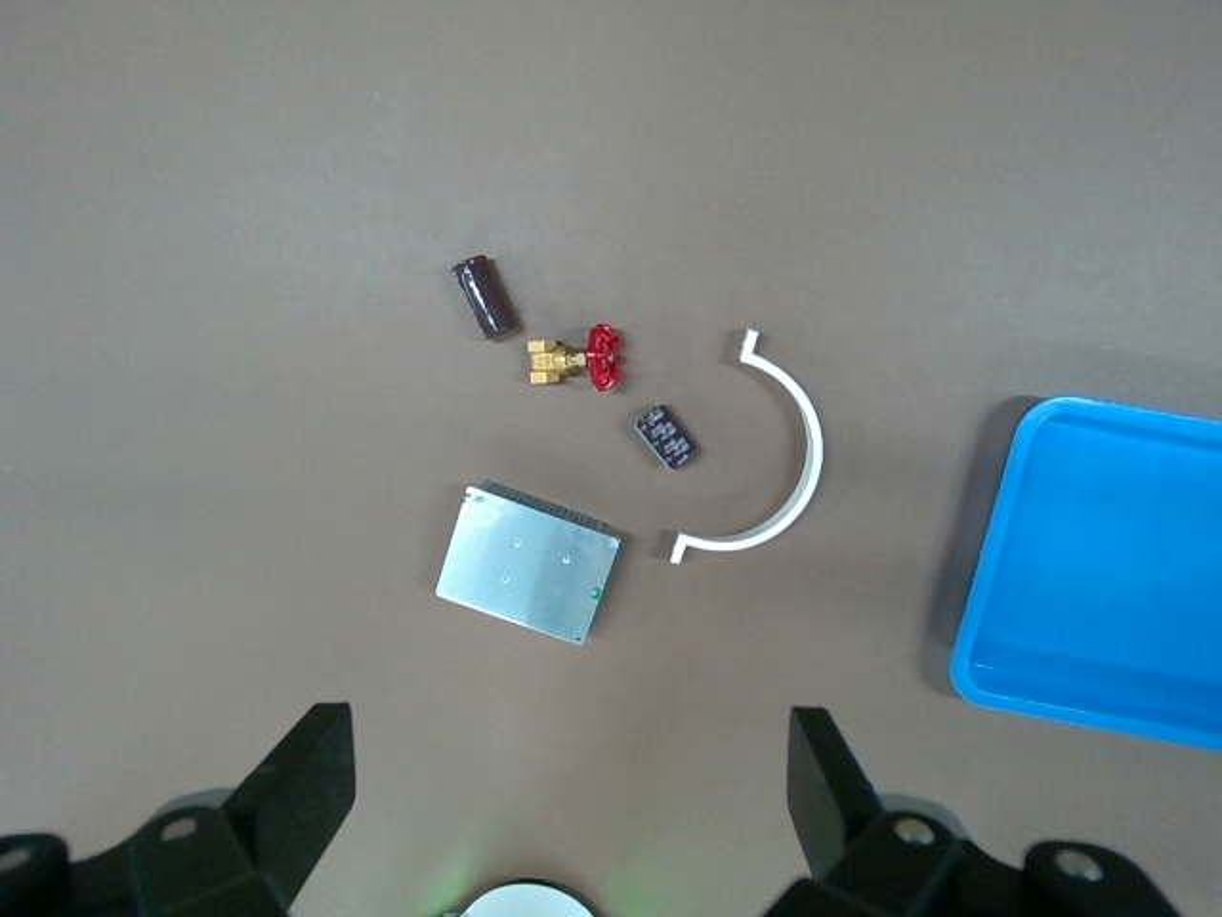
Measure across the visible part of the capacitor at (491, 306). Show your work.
Actual span ≈ 6.7 cm
Opposite edges: (468, 258), (506, 337)
Apparent span = √((506 − 468)² + (337 − 258)²) = 88 px
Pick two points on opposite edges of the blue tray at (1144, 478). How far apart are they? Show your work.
Actual span ≈ 26.3 cm
Opposite edges: (1082, 725), (1137, 409)
Apparent span = √((1137 − 1082)² + (725 − 409)²) = 321 px
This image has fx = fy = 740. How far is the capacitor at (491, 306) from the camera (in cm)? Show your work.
Depth = focal length × actual span / apparent span = 740 × 6.7 / 88 = 56.3 cm
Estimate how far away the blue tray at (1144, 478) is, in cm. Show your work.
Depth = focal length × actual span / apparent span = 740 × 26.3 / 321 = 60.6 cm
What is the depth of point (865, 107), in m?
0.559
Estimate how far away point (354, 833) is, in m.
0.696
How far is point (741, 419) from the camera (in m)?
0.607
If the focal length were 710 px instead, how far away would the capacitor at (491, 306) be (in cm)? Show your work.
Depth = focal length × actual span / apparent span = 710 × 6.7 / 88 = 54.1 cm
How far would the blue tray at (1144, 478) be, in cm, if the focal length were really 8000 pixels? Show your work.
Depth = focal length × actual span / apparent span = 8000 × 26.3 / 321 = 655.5 cm
